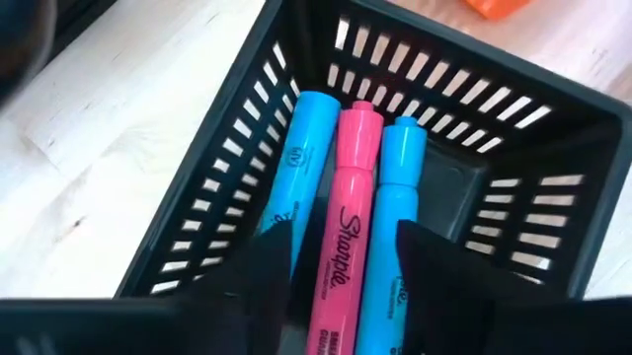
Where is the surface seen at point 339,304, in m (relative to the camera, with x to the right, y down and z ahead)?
(0.007, 0.043, 0.111)

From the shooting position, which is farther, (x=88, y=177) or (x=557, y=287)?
(x=88, y=177)

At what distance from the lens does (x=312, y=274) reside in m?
0.135

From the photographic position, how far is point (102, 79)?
148 millimetres

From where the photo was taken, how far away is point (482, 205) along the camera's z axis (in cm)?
13.6

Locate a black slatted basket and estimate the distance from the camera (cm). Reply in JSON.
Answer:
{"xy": [228, 168], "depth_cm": 10.9}

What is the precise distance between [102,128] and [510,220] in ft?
0.581

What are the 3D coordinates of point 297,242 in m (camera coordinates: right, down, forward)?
(-0.008, 0.023, 0.118)

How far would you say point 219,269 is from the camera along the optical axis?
2.77 inches

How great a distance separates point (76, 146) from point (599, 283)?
9.46 inches

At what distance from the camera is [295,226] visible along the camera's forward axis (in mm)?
116

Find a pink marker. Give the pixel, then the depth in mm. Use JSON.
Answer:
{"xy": [346, 237], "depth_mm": 113}

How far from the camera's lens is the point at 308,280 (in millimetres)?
134

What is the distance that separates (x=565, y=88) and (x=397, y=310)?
8.4 centimetres

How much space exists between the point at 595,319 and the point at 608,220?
0.218 ft

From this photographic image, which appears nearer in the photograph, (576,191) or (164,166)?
(576,191)

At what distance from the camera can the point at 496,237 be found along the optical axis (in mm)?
120

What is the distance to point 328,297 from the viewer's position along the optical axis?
11.2 cm
